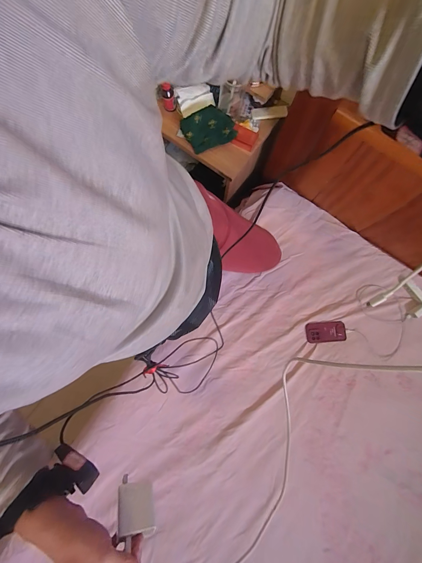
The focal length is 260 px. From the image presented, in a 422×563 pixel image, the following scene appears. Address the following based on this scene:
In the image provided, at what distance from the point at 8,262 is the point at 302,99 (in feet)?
3.06

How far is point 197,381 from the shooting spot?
3.108 feet

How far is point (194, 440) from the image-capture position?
37.02 inches

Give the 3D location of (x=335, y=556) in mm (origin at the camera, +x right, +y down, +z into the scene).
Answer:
(421, 928, 870)

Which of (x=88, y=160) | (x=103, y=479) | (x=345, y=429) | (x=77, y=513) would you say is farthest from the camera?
(x=345, y=429)

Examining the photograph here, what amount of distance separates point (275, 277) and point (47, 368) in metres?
0.92

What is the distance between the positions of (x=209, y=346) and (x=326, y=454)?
56.2 cm

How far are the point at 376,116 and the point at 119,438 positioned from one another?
1.10 m

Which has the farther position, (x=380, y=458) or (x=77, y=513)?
(x=380, y=458)

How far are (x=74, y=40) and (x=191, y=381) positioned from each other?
3.128 feet

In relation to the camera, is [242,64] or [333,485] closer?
[242,64]

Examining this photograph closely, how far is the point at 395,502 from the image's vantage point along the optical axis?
0.89 m

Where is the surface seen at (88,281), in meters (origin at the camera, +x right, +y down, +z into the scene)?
(-0.098, 0.000, 0.207)

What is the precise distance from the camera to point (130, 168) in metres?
0.19

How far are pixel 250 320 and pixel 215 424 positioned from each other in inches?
15.82

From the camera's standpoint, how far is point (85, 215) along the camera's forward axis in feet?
0.55

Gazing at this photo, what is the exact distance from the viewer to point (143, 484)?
383mm

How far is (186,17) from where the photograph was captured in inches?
7.17

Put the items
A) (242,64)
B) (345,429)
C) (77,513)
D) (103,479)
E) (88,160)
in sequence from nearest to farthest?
1. (88,160)
2. (242,64)
3. (77,513)
4. (103,479)
5. (345,429)

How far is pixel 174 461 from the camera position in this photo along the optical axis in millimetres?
923

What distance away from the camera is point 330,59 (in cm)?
21.1

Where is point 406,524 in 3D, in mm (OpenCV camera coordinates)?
(671, 836, 886)

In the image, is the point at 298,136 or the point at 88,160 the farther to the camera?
the point at 298,136
